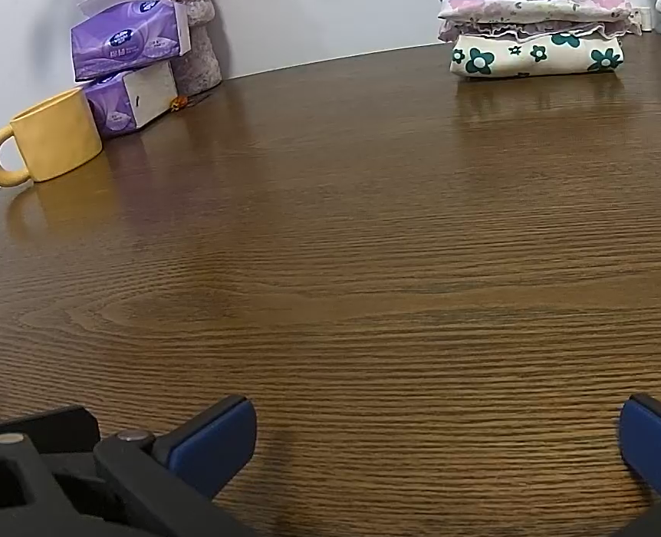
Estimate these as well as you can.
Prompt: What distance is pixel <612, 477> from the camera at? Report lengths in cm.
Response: Approximately 13.2 centimeters

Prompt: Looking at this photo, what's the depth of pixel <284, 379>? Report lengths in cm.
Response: Approximately 20.4 centimeters

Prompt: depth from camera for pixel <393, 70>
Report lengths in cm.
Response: Approximately 60.1 centimeters

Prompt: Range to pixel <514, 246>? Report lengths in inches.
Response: Approximately 9.4 inches

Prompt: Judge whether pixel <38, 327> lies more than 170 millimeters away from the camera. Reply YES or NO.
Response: YES

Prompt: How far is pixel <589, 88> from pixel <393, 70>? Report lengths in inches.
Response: Approximately 9.7 inches

